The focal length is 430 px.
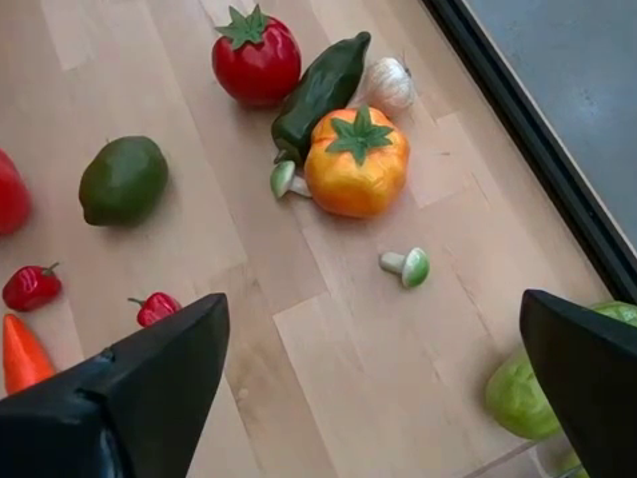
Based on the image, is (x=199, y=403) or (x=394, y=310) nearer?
(x=199, y=403)

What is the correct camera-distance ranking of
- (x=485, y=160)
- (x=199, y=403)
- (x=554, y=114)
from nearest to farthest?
(x=199, y=403), (x=485, y=160), (x=554, y=114)

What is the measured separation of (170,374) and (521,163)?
35.0 cm

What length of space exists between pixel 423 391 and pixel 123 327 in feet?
0.75

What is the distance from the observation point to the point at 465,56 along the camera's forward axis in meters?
0.38

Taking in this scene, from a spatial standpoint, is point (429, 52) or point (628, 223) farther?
point (628, 223)

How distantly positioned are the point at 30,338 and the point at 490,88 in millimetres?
411

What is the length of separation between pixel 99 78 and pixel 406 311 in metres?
0.34

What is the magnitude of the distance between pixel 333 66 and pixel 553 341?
0.31 meters

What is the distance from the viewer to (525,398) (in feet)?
0.86

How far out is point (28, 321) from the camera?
0.34m

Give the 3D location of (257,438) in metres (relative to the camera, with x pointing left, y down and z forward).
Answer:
(0.043, 0.141, 0.307)

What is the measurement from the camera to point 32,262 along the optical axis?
1.159 ft

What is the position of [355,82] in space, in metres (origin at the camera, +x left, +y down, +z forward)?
(-0.032, -0.133, 0.368)

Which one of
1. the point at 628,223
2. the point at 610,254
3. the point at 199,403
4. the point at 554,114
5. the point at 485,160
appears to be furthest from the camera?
the point at 554,114

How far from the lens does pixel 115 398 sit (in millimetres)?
61

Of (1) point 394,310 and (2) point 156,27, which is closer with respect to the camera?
(1) point 394,310

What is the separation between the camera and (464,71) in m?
0.38

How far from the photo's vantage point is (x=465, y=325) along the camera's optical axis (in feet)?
1.05

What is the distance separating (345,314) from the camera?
0.33 m

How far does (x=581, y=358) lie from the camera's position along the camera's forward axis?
3.27 inches

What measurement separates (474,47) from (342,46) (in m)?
0.12

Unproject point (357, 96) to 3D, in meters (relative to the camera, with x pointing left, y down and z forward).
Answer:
(-0.032, -0.117, 0.356)
